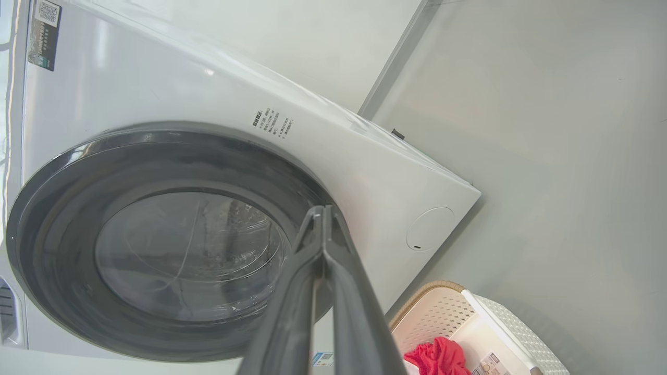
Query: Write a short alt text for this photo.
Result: A gripper in front of a white washing machine, with a laundry basket holding red cloth nearby.
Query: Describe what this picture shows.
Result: A tilted view shows a dark gripper in front of a white front-loading washing machine, beside a white basket with a red cloth in it on a grey floor.
Query: Compute the depth of the point at (255, 286) in camera coordinates. Answer in m. Leave out the unit.
Result: 0.547
Query: Does the point at (340, 157) appear deeper in the image than the point at (387, 119)?
Result: no
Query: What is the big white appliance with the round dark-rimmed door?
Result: A front-loading washing machine
Query: Which is nearer to us in this shot, the point at (226, 66) or the point at (253, 212)?
Result: point at (226, 66)
Query: nearer the camera? the point at (273, 55) or the basket at (442, 312)
Result: basket at (442, 312)
